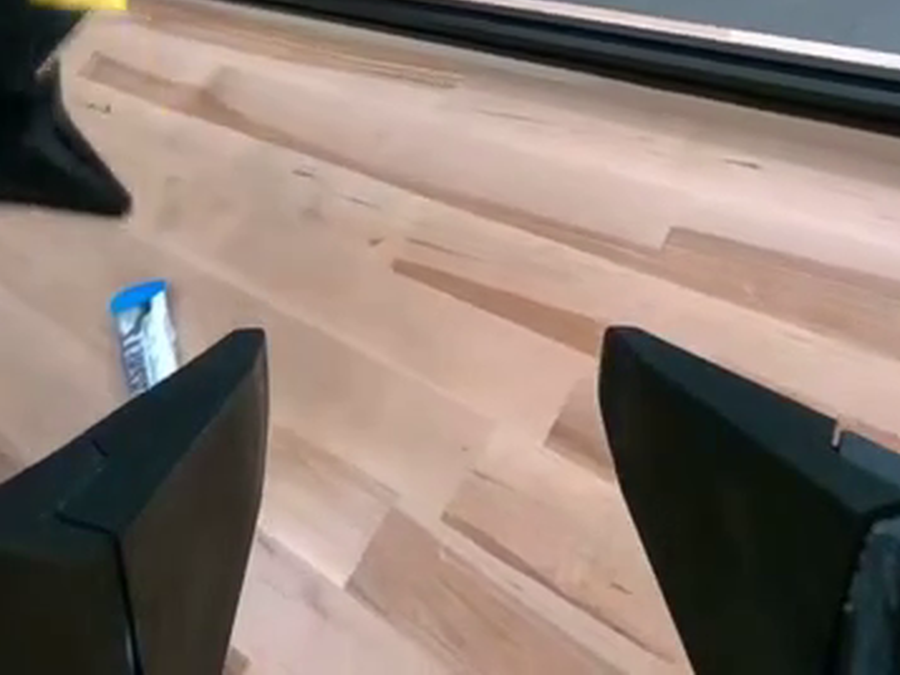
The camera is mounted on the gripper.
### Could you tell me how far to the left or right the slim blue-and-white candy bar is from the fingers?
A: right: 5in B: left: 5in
B

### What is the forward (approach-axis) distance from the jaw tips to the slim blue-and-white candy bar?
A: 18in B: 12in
B

